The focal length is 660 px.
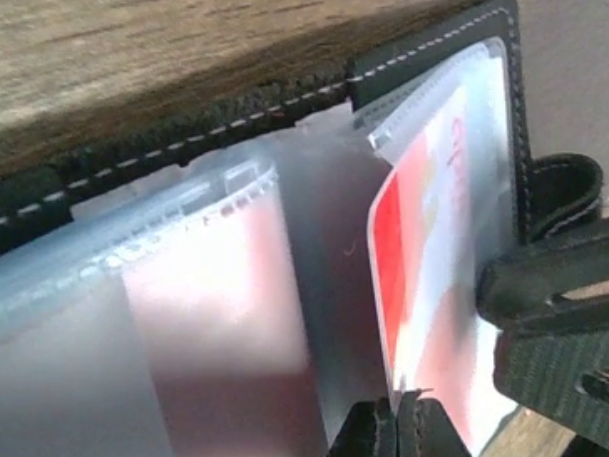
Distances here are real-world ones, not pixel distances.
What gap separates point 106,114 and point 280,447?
0.05 meters

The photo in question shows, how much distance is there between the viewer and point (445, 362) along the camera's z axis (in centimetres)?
12.6

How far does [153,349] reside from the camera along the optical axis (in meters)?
0.07

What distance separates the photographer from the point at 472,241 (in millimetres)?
127

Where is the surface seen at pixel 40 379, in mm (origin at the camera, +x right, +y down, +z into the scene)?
(-25, 14, 67)

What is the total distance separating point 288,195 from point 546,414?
0.07 m

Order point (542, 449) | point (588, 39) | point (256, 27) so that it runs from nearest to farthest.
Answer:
point (256, 27) → point (588, 39) → point (542, 449)

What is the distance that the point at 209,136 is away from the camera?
8.2 cm

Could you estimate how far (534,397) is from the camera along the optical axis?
116mm

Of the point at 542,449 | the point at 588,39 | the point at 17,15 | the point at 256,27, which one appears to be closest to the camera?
the point at 17,15

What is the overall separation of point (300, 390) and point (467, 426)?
0.206 ft

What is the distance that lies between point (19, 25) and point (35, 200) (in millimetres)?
17

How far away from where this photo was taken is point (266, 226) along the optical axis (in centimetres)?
8.5

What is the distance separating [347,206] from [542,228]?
2.62 inches

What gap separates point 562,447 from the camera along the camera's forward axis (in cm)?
21.4

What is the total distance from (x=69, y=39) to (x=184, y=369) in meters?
0.04

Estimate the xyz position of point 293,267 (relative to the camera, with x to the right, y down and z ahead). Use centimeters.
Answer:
(-0.1, 0.5, 9.0)

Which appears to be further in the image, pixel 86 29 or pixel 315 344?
pixel 315 344

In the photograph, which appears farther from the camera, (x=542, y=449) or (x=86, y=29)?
(x=542, y=449)

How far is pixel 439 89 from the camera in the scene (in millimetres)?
107

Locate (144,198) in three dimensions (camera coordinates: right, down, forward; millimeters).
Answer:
(-18, -3, 76)

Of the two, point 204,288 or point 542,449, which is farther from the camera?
point 542,449

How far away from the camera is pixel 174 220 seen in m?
0.07
